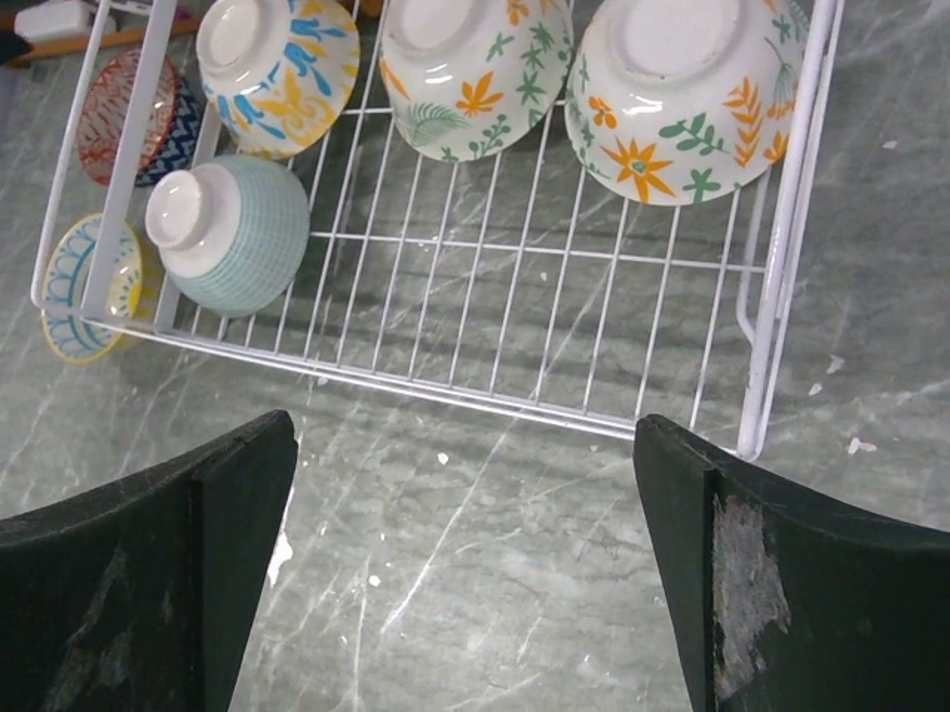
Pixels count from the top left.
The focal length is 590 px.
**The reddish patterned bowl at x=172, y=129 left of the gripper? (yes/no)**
yes

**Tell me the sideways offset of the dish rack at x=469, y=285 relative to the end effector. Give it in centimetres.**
left 0.8 cm

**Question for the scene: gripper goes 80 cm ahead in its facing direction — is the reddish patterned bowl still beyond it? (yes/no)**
no

